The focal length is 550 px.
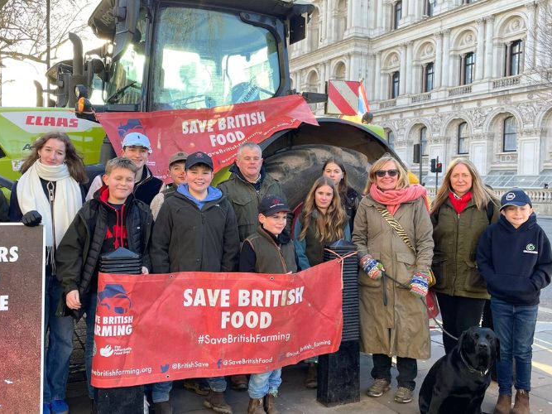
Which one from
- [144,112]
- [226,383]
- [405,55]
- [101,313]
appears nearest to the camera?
[101,313]

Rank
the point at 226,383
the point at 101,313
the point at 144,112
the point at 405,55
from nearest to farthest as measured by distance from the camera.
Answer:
the point at 101,313
the point at 226,383
the point at 144,112
the point at 405,55

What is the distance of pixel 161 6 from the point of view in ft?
15.5

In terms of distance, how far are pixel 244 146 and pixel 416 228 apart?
141 cm

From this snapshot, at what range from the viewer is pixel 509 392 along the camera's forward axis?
3.94 meters

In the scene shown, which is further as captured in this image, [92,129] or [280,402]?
[92,129]

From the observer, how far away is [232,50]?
510 cm

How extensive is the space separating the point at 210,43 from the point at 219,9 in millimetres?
354

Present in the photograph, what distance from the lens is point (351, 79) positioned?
4890 centimetres

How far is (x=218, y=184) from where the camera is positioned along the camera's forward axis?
4.33m

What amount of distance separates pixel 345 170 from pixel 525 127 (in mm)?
35172

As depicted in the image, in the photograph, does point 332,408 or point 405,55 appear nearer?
point 332,408

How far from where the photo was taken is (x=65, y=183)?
3.64 meters

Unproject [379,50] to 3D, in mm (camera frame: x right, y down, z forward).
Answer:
(9098, -13764, 48928)

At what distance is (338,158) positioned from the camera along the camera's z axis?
4.99 metres

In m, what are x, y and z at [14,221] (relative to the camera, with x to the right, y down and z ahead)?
(-1.72, 0.10, 3.54)

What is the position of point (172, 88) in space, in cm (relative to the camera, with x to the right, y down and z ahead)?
(-91, -105, 480)

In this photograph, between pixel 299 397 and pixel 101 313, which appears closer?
pixel 101 313

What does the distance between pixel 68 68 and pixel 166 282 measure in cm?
482

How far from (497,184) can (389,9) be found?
2039cm

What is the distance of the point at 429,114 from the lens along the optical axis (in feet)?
143

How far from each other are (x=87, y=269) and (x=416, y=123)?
146 feet

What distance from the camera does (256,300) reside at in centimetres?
365
